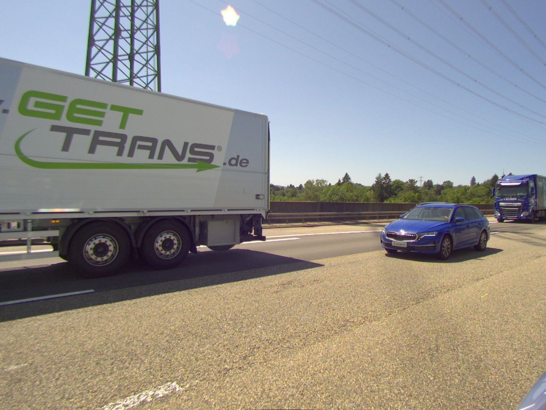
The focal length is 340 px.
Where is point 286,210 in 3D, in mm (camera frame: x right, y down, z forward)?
(891, 310, 21189)

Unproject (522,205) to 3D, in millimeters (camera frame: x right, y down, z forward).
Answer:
(19954, 79, 26295)

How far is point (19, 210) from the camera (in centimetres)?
575

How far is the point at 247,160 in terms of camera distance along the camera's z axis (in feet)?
28.1

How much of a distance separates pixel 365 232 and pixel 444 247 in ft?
25.1

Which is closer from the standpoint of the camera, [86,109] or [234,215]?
[86,109]

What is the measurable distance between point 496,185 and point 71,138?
3128 cm

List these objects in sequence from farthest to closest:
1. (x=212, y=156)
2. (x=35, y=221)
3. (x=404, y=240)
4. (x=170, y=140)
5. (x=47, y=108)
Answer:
1. (x=404, y=240)
2. (x=212, y=156)
3. (x=170, y=140)
4. (x=35, y=221)
5. (x=47, y=108)

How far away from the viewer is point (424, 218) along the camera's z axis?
9.70 metres

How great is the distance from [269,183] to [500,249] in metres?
7.82

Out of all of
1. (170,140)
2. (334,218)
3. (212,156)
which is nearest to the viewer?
(170,140)

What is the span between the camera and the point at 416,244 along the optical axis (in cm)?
866

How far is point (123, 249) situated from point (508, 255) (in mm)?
10619

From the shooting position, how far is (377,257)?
29.4 feet

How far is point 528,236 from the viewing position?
48.6ft

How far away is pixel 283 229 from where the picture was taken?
1785cm

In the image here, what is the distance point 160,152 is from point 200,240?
92.2 inches

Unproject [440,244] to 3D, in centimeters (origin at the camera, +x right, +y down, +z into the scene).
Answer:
(433, 99, 857)

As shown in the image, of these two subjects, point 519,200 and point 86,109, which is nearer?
point 86,109

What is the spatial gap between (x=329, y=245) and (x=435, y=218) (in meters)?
3.36

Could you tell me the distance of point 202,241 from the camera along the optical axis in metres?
8.41

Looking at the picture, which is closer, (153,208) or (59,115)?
(59,115)

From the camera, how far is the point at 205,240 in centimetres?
824
